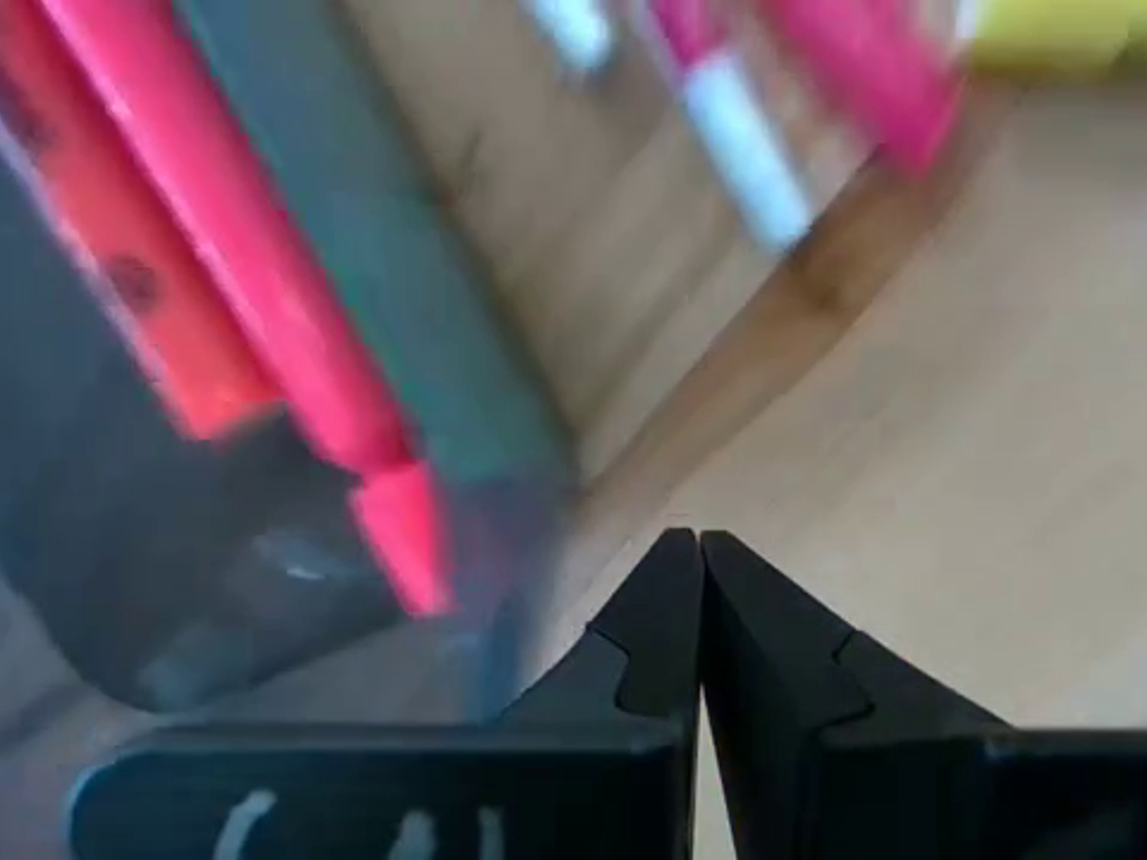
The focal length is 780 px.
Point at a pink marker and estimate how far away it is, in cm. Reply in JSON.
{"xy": [696, 68], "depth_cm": 11.2}
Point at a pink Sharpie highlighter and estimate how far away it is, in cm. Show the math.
Position in the image: (130, 46)
Edges: (232, 311), (314, 262)
Size in the image = √((314 − 232)² + (311 − 262)²) = 96 px
Physical size ≈ 1.5 cm
Depth = focal length × physical size ÷ size in the image = 780 × 1.5 ÷ 96 = 12.2 cm
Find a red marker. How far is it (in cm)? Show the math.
Position in the image: (27, 91)
Edges: (56, 225), (137, 171)
Size in the image = √((137 − 56)² + (225 − 171)²) = 97 px
Physical size ≈ 1.5 cm
Depth = focal length × physical size ÷ size in the image = 780 × 1.5 ÷ 97 = 12.1 cm
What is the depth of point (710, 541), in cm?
10.2
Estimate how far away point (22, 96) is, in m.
0.12
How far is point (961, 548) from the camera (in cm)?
13.3
